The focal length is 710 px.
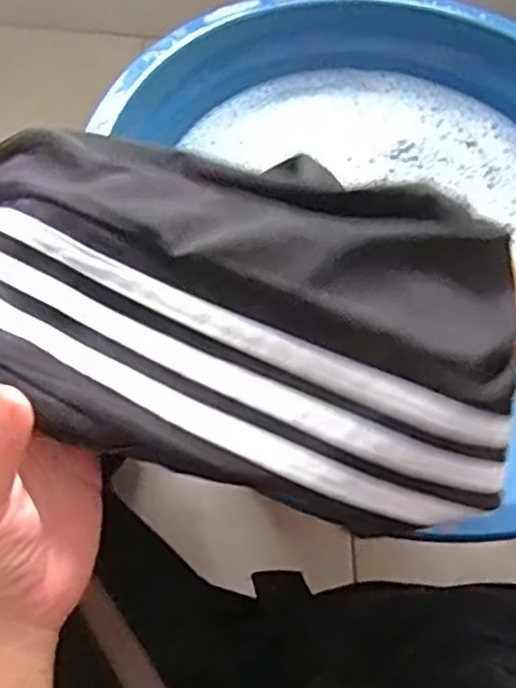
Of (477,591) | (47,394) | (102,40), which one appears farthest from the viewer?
(102,40)

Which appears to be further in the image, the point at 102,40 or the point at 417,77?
the point at 102,40

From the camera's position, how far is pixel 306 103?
0.679 metres

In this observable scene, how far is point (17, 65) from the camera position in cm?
111.9

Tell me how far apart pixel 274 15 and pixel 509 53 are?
21.8 centimetres

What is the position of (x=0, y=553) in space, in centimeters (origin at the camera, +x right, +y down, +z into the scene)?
(-9.3, 7.6, 25.5)

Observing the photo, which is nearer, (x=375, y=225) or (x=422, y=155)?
(x=375, y=225)

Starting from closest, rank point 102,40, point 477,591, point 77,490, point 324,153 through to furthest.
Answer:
point 77,490 < point 477,591 < point 324,153 < point 102,40

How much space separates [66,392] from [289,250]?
10.5 cm

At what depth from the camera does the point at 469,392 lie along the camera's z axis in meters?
0.284

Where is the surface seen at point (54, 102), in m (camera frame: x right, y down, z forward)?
(-0.334, -0.398, 1.138)

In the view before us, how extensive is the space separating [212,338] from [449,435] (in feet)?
0.331

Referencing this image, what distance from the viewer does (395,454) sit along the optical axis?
283mm

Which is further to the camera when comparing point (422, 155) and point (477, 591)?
point (422, 155)

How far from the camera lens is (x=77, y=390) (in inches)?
11.00

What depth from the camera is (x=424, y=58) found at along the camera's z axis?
68.3 centimetres

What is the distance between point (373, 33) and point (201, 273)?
48.0 cm

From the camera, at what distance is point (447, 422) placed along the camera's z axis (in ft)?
0.935

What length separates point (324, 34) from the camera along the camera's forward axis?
0.658 meters

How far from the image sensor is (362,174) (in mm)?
647

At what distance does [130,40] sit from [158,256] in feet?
3.282

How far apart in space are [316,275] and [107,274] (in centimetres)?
8.7

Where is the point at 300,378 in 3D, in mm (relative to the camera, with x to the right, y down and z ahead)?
(17, 13, 284)
